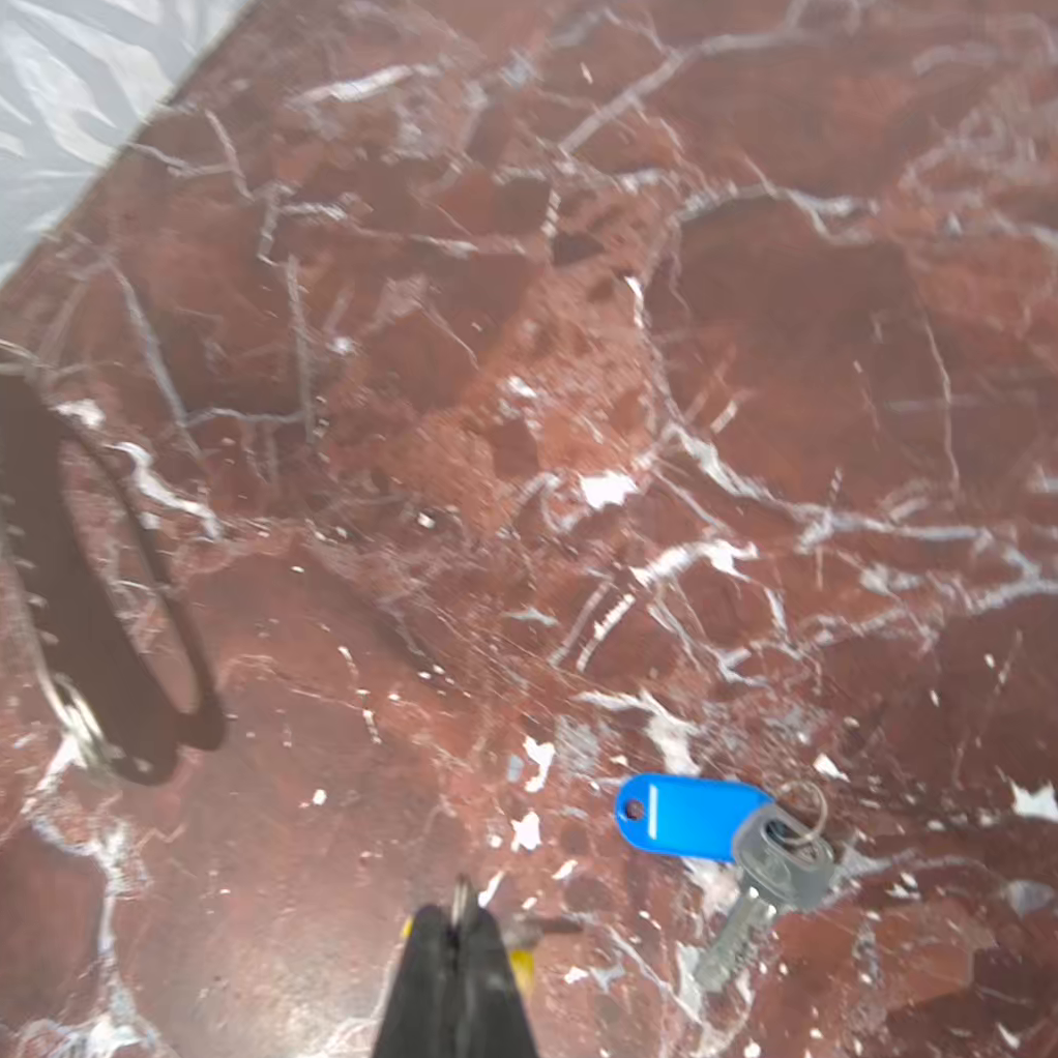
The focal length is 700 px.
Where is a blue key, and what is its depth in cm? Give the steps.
Location: (680, 815)
Opposite edges: (616, 807), (742, 823)
Apparent span = √((742 - 616)² + (823 - 807)²) = 127 px
Real span ≈ 3.8 cm
Depth = focal length · real span / apparent span = 700 · 3.8 / 127 = 20.9 cm
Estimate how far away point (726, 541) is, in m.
0.252
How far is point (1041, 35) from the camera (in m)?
0.292
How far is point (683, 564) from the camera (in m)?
0.254
